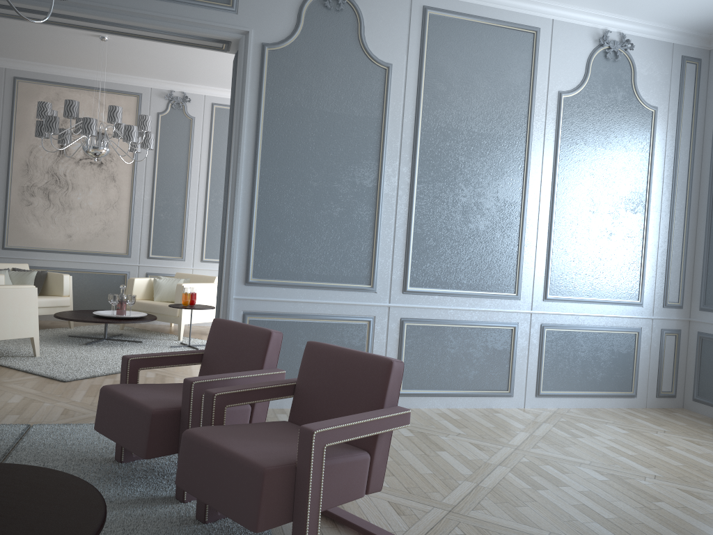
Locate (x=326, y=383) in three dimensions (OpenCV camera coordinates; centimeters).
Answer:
(-11, 46, 226)

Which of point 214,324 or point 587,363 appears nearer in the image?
point 214,324

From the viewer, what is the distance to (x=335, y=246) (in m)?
3.83

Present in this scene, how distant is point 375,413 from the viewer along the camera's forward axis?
2.00m

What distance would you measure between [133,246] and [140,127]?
6.23 ft

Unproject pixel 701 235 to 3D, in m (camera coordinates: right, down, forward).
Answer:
(2.53, -0.15, 4.53)

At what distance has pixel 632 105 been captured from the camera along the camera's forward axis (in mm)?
4399

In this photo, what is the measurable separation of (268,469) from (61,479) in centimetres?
65

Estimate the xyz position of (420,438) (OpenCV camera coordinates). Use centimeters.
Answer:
(35, 99, 335)

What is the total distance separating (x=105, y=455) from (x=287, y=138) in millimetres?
2008

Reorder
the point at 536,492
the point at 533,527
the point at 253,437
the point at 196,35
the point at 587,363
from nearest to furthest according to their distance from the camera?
the point at 253,437 < the point at 533,527 < the point at 536,492 < the point at 196,35 < the point at 587,363

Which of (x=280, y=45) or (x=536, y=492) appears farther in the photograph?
(x=280, y=45)

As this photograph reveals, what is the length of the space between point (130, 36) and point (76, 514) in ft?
9.65

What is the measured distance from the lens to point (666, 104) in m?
4.48

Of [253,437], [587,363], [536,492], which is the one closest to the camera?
[253,437]

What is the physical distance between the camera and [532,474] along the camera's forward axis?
2.91 meters

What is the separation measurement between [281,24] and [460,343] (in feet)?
7.54

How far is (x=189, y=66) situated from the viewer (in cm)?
628

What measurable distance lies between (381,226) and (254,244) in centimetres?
81

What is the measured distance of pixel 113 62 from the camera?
6327mm

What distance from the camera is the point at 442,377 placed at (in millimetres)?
4048

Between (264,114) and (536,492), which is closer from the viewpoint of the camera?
(536,492)

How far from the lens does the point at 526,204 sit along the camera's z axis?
4.17 m
